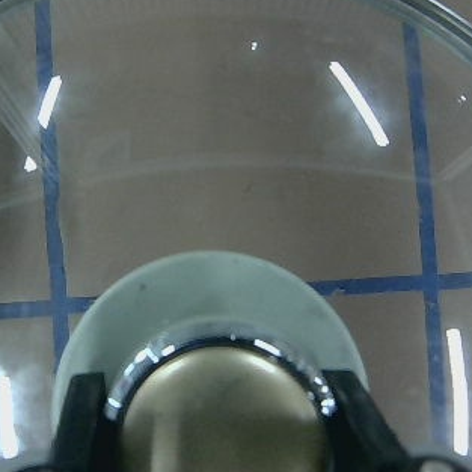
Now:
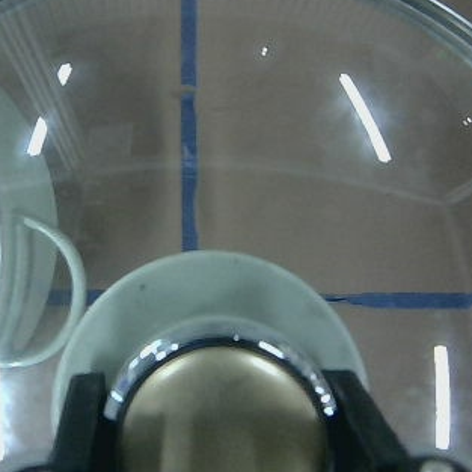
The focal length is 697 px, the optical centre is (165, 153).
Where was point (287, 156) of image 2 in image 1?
[148, 159]
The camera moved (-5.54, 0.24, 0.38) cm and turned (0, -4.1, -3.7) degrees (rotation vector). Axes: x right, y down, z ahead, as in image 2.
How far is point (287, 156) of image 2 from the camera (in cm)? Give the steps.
In image 1: (148, 159)
Lens distortion: small
With the camera's turn undone = (148, 159) rotated by (0, 4.1, 3.7) degrees = (198, 160)
Disparity in x = 198 - 287 = -89 px
Pixels from centre = 198 - 165 = 33 px
Depth = (focal length * move right - pixels from centre * move ahead) / disparity = (697 * (-5.54) - 33 * 0.38) / (-89) = (-3861.38 - 12.54) / (-89) = -3873.92 / (-89) = 43.5 cm
